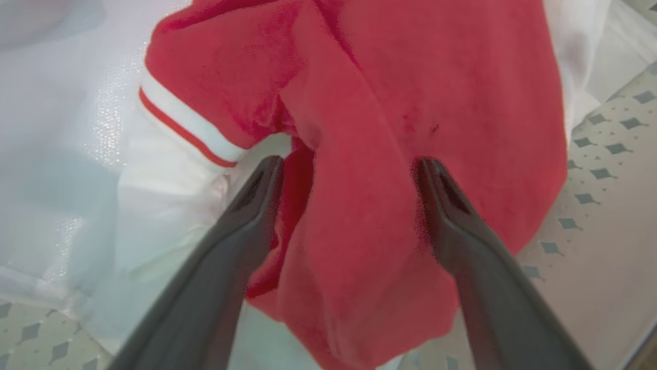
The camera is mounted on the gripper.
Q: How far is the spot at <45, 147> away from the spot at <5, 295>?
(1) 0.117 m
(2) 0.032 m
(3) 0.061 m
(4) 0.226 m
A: 3
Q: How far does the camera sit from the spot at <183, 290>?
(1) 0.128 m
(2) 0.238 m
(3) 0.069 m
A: 3
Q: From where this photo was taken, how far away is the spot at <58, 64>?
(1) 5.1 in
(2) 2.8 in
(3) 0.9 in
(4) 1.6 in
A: 1
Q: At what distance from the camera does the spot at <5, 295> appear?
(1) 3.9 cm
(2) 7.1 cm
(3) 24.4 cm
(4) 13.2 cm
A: 4
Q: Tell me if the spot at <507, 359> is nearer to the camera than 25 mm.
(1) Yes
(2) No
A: 2
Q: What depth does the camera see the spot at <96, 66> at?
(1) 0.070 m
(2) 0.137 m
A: 2
